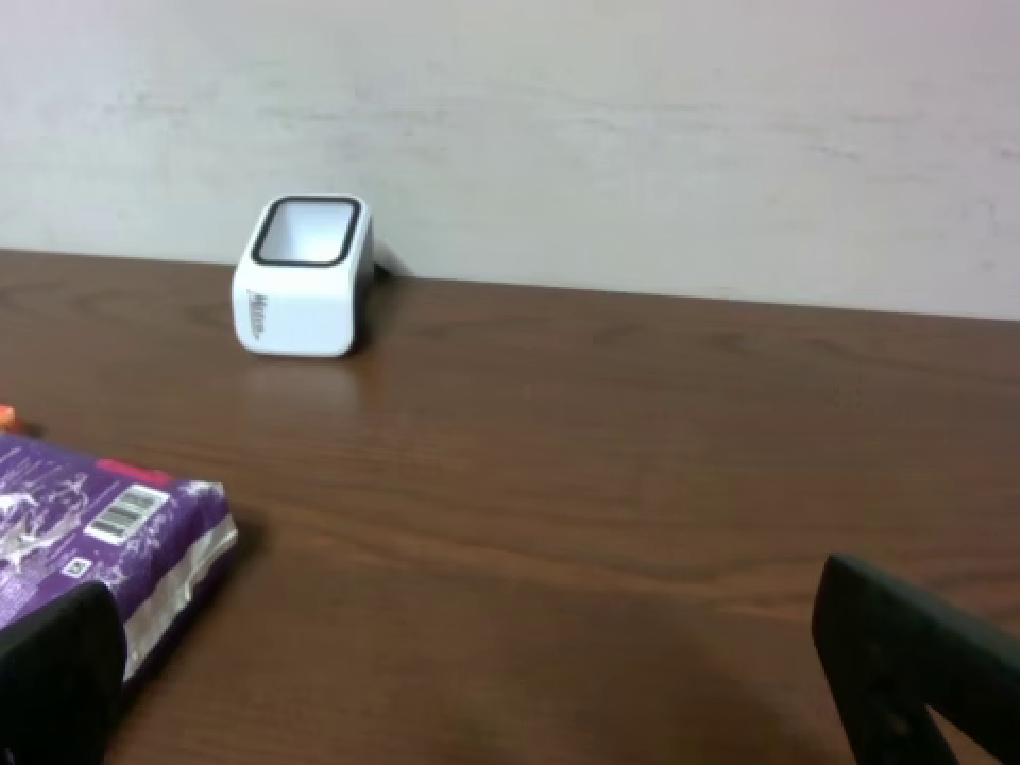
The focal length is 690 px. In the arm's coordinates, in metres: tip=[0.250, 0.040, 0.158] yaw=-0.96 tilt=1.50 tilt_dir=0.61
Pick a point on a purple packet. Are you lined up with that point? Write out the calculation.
Purple packet: at (39, 519)
Spot straight below the gripper: below the image
Error right in the image ≈ -0.161 m
Error up in the image ≈ 0.140 m
Image right, in the arm's axes = (cos(yaw), sin(yaw)) = (cos(-0.96), sin(-0.96)) = (0.574, -0.819)
Image up, in the arm's axes = (-sin(yaw), cos(yaw)) = (0.819, 0.574)
Move = error right × image right + error up × image up = -0.161 × (0.574, -0.819) + 0.140 × (0.819, 0.574) = (0.022, 0.212) m
Goal = tip + move = (0.250, 0.040) + (0.022, 0.212) = (0.272, 0.252) m
Distance to move = √(0.022² + 0.212²) = 0.213 m
Lined up (within 0.02 m)? 0.213 ≥ 0.02, so no
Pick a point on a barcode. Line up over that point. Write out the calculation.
Barcode: at (139, 502)
Spot straight below the gripper: below the image
Error right in the image ≈ -0.129 m
Error up in the image ≈ 0.155 m
Image right, in the arm's axes = (cos(yaw), sin(yaw)) = (cos(-0.96), sin(-0.96)) = (0.574, -0.819)
Image up, in the arm's axes = (-sin(yaw), cos(yaw)) = (0.819, 0.574)
Move = error right × image right + error up × image up = -0.129 × (0.574, -0.819) + 0.155 × (0.819, 0.574) = (0.053, 0.195) m
Goal = tip + move = (0.250, 0.040) + (0.053, 0.195) = (0.303, 0.235) m
Distance to move = √(0.053² + 0.195²) = 0.202 m
Lined up to begin with (within 0.02 m)? 0.202 ≥ 0.02, so no
